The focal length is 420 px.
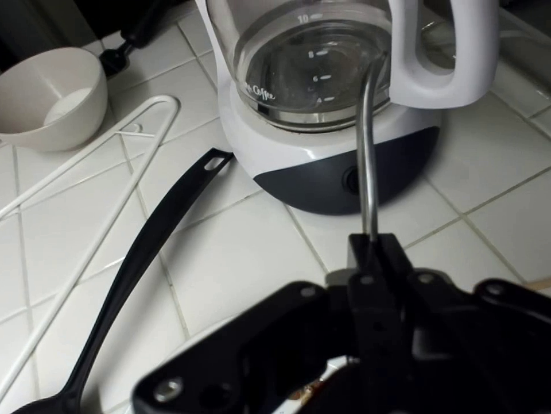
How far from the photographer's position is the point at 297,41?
344 mm

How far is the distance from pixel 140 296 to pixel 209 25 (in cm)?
21.9

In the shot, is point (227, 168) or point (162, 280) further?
point (227, 168)

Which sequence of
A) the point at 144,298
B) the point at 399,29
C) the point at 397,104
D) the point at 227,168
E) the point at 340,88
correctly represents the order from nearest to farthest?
the point at 399,29, the point at 340,88, the point at 397,104, the point at 144,298, the point at 227,168

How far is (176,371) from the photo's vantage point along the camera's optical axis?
9.1 centimetres

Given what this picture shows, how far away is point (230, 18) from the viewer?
35.0 centimetres

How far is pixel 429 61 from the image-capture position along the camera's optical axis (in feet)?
0.935

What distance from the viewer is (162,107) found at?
0.461m

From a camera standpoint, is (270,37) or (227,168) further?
(227,168)

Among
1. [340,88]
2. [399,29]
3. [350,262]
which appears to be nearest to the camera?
[350,262]

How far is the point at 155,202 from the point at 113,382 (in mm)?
154

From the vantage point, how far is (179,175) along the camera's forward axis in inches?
15.80

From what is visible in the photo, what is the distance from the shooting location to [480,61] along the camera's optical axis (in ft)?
0.782

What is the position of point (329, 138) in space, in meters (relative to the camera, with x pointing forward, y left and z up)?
(0.315, -0.041, 0.052)

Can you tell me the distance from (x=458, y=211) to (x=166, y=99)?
320 millimetres

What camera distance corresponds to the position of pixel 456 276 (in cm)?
28.8

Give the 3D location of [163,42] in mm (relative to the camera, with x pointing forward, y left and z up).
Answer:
(533, 139, 204)

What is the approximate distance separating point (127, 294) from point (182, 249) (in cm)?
6.2

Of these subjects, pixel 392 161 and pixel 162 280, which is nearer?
pixel 392 161

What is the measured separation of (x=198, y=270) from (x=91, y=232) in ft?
0.381

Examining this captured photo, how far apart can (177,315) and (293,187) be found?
0.430 feet

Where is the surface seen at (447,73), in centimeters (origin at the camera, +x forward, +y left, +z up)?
(27.3, -11.4, 8.8)

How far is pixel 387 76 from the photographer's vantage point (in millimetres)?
303
